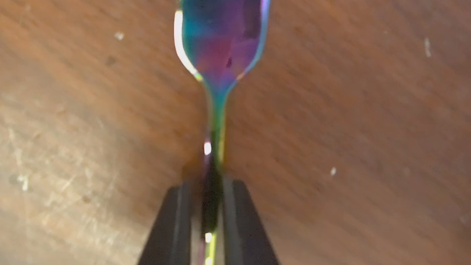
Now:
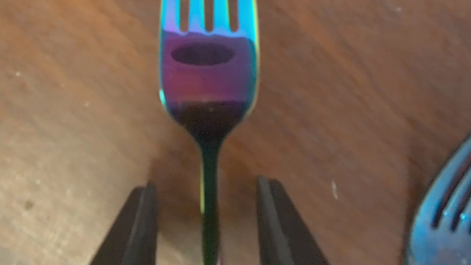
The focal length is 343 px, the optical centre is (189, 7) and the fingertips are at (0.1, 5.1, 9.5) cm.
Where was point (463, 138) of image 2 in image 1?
out of view
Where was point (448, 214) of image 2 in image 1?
out of view
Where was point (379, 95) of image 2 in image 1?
out of view
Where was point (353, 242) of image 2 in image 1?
[442, 101]
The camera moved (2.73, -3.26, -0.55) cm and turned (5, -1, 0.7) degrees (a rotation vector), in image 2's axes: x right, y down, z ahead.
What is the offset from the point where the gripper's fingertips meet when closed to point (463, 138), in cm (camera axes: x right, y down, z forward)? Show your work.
Match in image 1: out of view, so can't triangulate
Depth by eye ≈ 10.2 cm
Right of the camera ≈ 8.1 cm
Down from the camera ≈ 3.6 cm
From the fingertips = (right, down, depth) - fingertips = (8.1, 3.6, 10.2) - (0.1, 5.1, 9.5) = (8.0, -1.5, 0.7) cm
Between the fingers? no
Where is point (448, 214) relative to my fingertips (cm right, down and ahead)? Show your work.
Match in image 1: out of view, so can't triangulate
Depth by eye ≈ 9.7 cm
Right of the camera ≈ 7.3 cm
Down from the camera ≈ 5.5 cm
From the fingertips = (right, down, depth) - fingertips = (7.3, 5.5, 9.7) - (0.1, 5.1, 9.5) = (7.2, 0.4, 0.2) cm
Between the fingers? no
